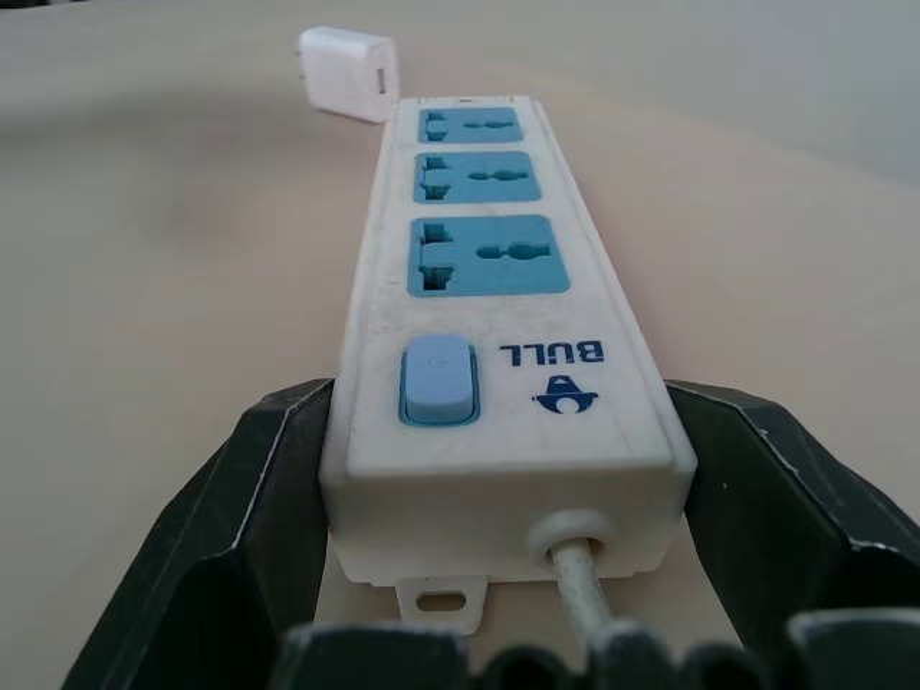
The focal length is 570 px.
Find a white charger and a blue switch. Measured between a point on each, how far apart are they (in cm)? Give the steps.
White charger: pixel (344, 72), depth ≈ 25.2 cm
Blue switch: pixel (436, 380), depth ≈ 8.4 cm
Offset in the image plane ≈ 13.5 cm
Depth offset = 25.2 - 8.4 = 16.8 cm
Straight-line distance = √(offset in the image plane² + depth offset²) = √(13.5² + 16.8²) = 21.6 cm
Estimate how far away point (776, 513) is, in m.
0.064
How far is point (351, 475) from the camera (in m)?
0.076
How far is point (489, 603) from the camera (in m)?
0.107
